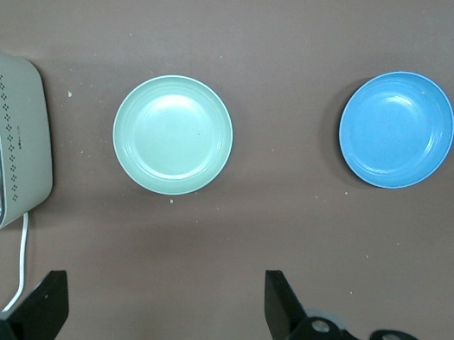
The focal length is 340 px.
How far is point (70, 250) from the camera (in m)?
0.599
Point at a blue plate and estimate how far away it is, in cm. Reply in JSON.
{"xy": [398, 120], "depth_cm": 56.9}
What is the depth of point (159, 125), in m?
0.568
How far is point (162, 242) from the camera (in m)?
0.600
